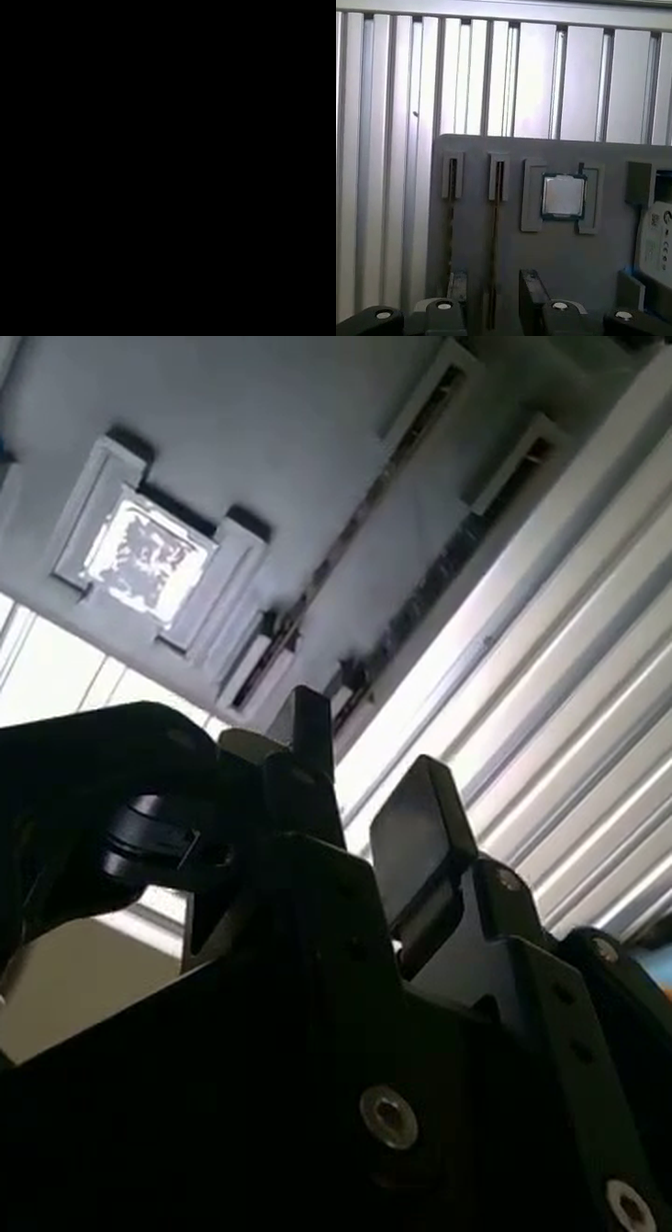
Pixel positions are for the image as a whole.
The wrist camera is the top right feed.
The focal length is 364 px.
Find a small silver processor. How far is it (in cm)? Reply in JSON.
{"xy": [563, 196], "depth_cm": 28.8}
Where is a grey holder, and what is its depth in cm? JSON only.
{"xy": [467, 232], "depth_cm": 30.0}
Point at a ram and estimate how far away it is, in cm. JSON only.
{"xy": [494, 255], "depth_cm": 29.8}
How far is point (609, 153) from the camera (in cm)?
29.7
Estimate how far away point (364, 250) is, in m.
0.31
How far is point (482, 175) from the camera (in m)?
0.29
